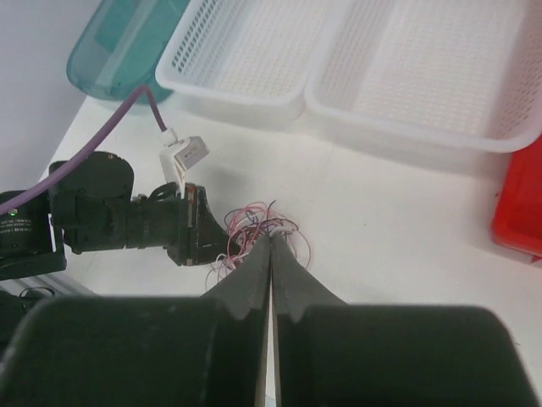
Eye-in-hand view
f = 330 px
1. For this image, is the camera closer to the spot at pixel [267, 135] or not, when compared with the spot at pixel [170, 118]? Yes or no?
Yes.
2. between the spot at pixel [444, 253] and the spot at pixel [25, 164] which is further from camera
spot at pixel [25, 164]
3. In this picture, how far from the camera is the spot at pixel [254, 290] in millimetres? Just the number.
85
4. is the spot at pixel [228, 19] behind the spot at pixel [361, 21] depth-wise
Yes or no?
Yes.
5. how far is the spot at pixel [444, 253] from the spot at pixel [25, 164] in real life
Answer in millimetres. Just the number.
845
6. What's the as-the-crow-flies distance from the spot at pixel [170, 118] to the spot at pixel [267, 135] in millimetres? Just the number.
214
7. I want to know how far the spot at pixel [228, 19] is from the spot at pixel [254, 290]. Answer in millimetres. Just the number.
674
